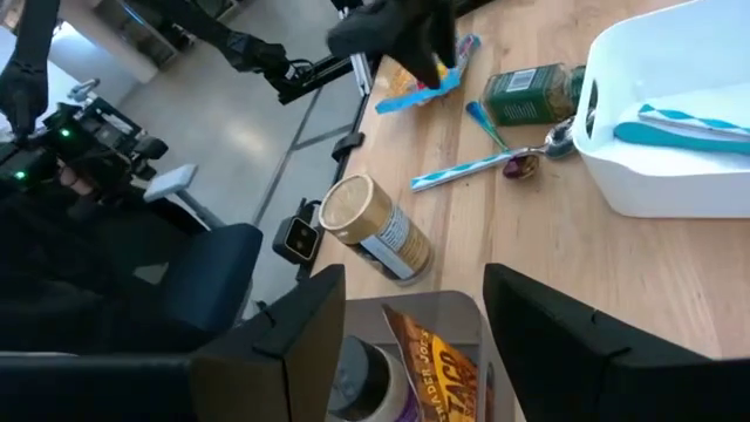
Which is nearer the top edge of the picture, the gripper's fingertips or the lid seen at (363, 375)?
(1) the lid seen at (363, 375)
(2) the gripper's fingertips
2
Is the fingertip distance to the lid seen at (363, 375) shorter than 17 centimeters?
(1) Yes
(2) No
1
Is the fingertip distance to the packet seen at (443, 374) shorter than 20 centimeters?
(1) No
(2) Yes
2
